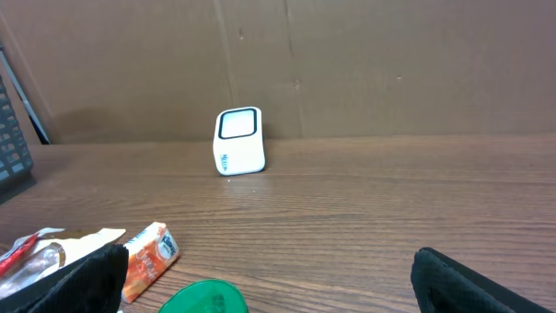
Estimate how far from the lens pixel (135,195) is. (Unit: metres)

0.529

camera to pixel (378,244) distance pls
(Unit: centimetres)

34.6

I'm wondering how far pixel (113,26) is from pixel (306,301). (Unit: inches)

27.8

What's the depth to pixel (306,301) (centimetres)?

29.3

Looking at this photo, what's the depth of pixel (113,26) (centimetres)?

66.7

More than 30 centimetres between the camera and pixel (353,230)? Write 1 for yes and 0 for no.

1

